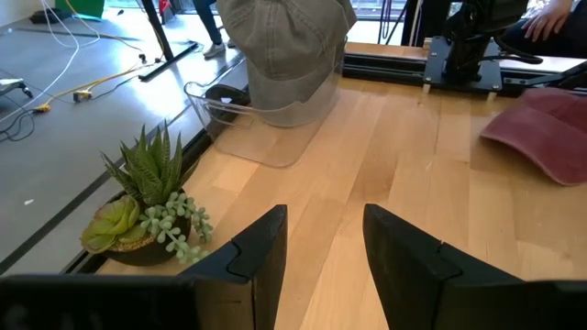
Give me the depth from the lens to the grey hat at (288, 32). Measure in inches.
17.1 in
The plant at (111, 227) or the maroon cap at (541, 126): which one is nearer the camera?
The plant
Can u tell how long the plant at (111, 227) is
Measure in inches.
2.4 in
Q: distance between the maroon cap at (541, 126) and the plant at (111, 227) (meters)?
0.519 m
